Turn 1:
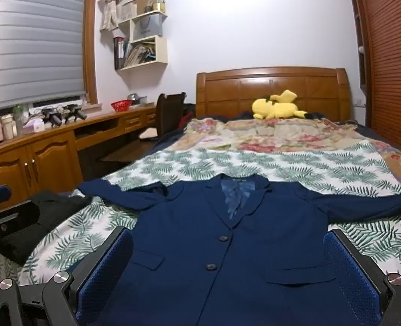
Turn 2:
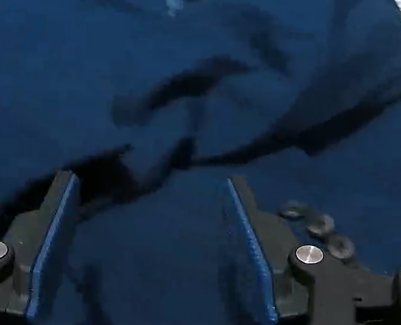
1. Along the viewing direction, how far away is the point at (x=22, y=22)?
Close to 0.275 m.
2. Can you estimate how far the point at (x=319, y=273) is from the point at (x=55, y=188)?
Around 0.076 m.
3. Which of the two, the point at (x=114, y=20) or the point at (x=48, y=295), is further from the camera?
The point at (x=114, y=20).
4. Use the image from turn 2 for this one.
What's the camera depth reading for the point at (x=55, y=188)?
0.105 m.
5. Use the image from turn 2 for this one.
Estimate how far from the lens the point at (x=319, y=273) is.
Somewhere near 0.077 m.
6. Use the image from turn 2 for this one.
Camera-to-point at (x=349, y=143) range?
It's 0.207 m away.
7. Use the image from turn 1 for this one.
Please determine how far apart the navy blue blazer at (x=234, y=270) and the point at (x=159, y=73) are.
They're about 2.360 m apart.
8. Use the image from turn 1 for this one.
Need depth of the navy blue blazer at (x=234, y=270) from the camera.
Depth: 0.359 m.
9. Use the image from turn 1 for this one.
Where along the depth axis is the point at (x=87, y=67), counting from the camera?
About 1.863 m from the camera.
